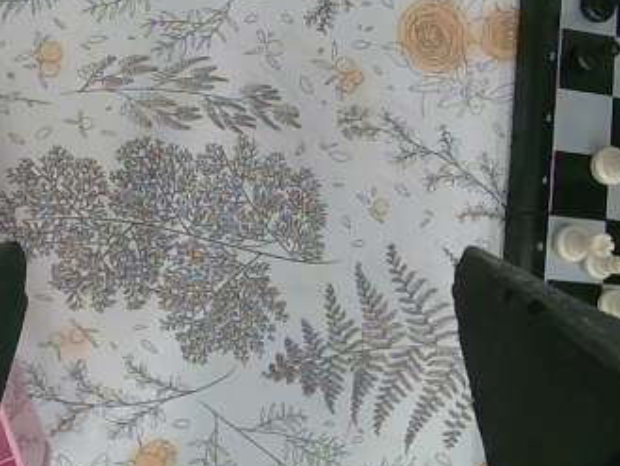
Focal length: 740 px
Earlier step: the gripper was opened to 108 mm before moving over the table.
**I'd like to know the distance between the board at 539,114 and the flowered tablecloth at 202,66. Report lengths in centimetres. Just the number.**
17.1

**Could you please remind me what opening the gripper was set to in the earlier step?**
The gripper was opened to 108 mm.

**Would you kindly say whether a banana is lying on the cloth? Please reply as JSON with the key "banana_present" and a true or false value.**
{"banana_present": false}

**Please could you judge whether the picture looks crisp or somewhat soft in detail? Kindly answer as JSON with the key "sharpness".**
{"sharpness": "somewhat soft"}

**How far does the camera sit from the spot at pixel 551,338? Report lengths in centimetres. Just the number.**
10.5

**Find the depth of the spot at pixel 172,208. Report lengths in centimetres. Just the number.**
34.0

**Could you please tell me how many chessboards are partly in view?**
Just one

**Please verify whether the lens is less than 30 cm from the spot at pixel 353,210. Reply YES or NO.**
NO

